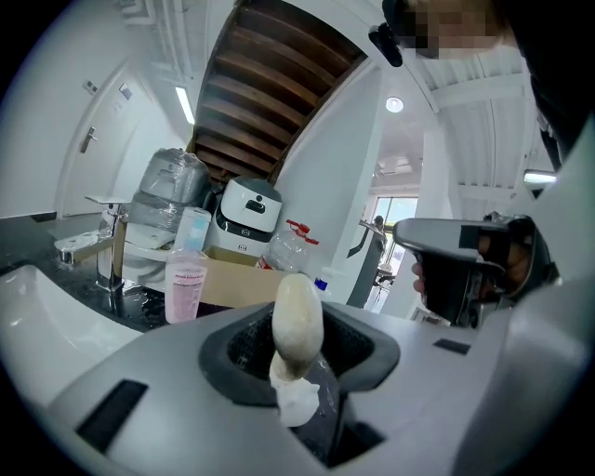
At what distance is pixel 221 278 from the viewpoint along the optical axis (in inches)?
20.30

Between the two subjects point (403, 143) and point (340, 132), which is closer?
point (340, 132)

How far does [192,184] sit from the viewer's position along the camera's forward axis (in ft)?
3.16

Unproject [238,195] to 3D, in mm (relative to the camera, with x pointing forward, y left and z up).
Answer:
(1035, 466, 315)

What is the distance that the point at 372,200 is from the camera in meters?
7.04

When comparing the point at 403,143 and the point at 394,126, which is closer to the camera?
the point at 394,126

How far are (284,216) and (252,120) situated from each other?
1182 mm

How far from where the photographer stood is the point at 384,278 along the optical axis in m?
2.40

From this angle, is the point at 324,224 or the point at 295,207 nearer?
the point at 324,224

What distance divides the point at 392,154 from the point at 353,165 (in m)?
6.31

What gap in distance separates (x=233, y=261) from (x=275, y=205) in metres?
0.58

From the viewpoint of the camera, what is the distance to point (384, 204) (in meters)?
7.23

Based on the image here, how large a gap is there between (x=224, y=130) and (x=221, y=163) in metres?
0.51

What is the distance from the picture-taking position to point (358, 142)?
2.415ft

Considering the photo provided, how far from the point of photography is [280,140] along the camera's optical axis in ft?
4.94

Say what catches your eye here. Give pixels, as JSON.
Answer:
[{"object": "soap", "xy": [298, 316]}]

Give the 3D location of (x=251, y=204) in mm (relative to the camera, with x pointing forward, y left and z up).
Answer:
(1071, 367, 252)

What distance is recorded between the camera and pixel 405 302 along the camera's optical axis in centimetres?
92.8
